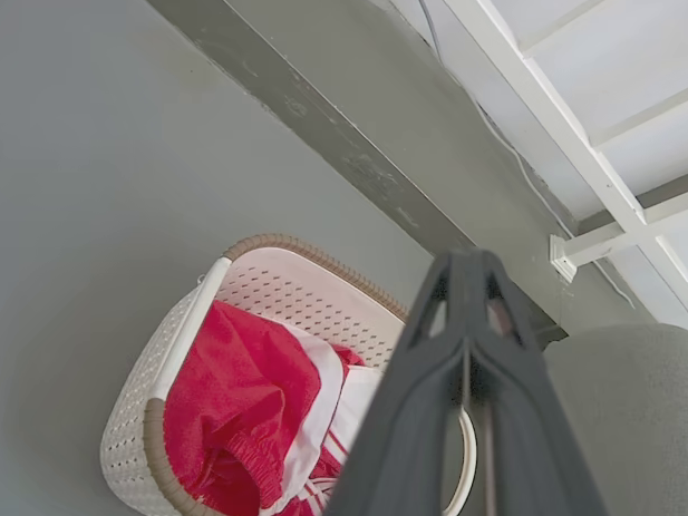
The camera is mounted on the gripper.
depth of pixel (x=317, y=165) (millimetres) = 738
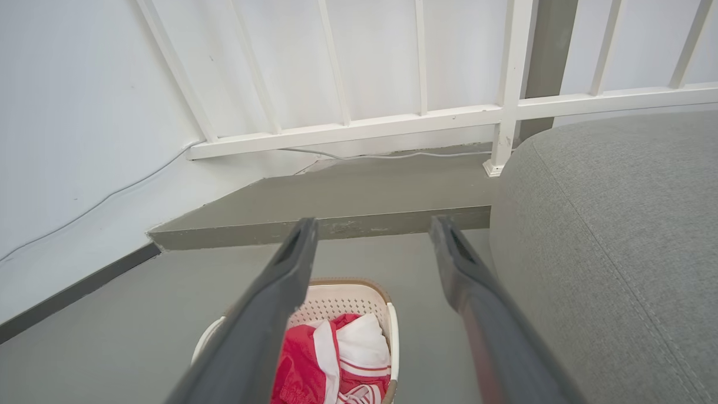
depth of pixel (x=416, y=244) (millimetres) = 711
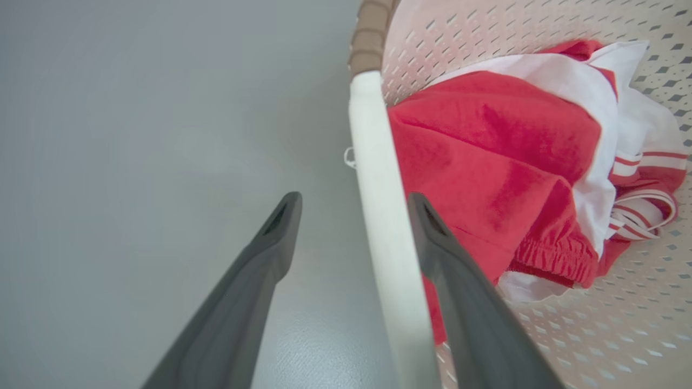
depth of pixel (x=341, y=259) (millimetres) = 224
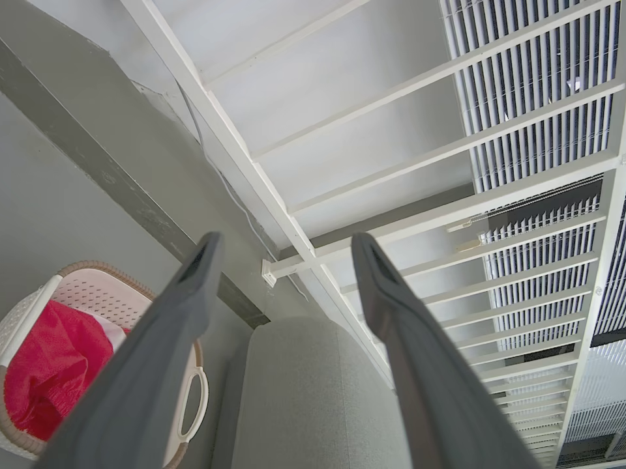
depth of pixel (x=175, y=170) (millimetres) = 749
